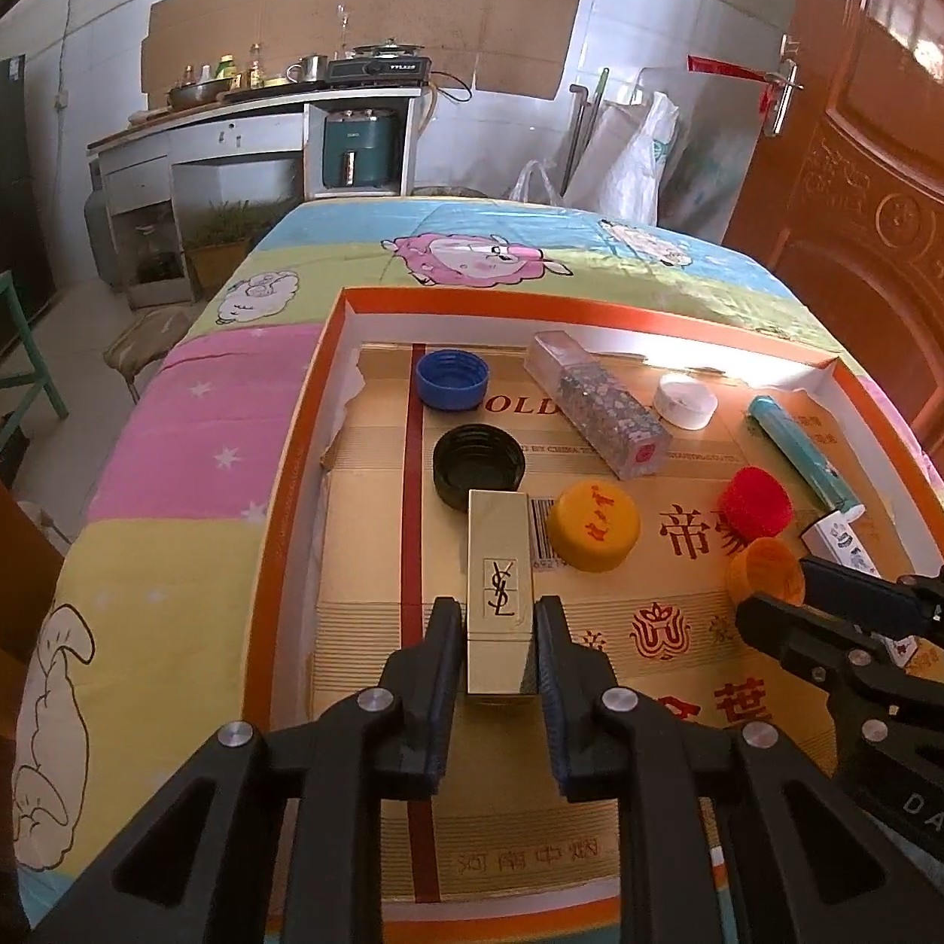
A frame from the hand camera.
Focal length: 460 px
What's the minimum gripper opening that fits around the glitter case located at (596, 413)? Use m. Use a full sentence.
Measured across, the glitter case located at (596, 413) comes to 0.026 meters.

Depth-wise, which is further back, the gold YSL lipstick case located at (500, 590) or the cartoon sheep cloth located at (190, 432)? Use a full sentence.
In this photo, of the gold YSL lipstick case located at (500, 590) and the cartoon sheep cloth located at (190, 432), the more distant one is the cartoon sheep cloth.

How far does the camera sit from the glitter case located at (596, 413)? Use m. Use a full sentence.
The distance from the camera to the glitter case located at (596, 413) comes out to 0.172 meters.

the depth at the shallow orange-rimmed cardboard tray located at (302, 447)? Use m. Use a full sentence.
The shallow orange-rimmed cardboard tray located at (302, 447) is at a depth of 0.137 meters.

